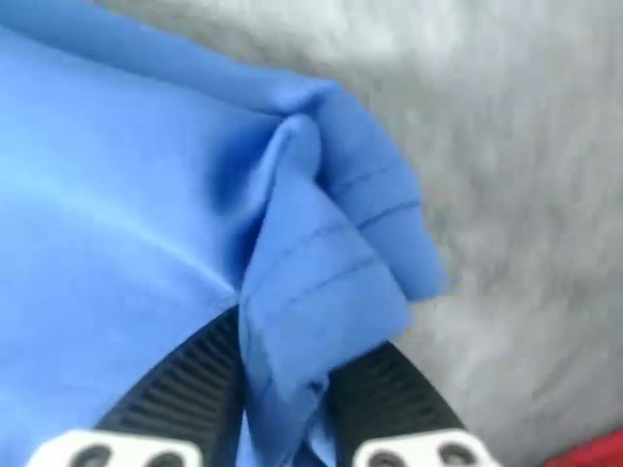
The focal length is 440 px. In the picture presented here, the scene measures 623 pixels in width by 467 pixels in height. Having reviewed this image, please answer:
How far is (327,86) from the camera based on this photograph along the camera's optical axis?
0.306 ft

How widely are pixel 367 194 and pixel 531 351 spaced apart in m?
0.074

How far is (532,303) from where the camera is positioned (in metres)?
0.121

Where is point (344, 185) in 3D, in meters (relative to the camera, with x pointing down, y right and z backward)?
(-0.011, 0.005, -0.099)

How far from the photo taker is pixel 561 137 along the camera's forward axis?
0.324 ft

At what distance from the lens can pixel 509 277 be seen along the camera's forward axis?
0.118 meters

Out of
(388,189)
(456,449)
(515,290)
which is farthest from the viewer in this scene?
(515,290)

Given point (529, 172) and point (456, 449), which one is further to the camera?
point (529, 172)

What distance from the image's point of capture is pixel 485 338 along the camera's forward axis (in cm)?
12.8

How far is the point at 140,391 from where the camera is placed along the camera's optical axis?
8.8 cm

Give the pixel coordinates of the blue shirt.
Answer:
(117, 195)

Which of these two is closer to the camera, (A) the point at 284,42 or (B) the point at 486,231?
(A) the point at 284,42

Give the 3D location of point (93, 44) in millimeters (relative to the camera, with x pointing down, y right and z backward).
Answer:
(-39, -46, -90)

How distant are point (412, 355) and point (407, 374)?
37 millimetres

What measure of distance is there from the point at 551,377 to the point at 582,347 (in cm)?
1.4

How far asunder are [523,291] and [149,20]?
11.2cm

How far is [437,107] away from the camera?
97mm

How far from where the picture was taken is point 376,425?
0.083 metres
